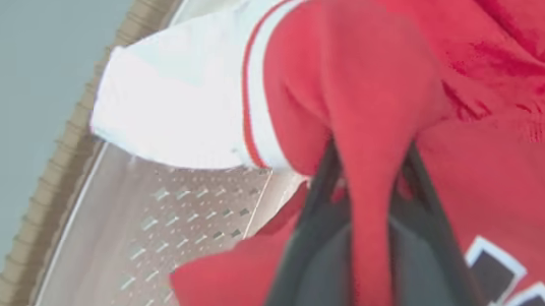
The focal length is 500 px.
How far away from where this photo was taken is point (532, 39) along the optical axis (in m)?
0.18

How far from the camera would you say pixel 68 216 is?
195 millimetres

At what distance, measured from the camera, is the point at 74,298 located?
0.21 metres

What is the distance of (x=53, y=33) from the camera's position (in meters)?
0.38

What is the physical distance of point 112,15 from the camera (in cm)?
36.0

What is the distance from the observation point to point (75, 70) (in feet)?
1.21

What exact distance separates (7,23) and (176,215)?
9.06 inches

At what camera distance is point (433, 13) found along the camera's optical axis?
0.19 m

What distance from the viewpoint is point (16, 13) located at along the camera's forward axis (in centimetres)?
38.5

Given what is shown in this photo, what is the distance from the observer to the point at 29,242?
187 mm

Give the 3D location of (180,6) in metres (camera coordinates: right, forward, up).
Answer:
(-0.032, 0.184, 0.052)

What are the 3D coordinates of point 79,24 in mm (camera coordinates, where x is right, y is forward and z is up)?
(-129, 368, 89)

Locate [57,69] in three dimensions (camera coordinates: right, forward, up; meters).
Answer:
(-0.143, 0.373, 0.058)
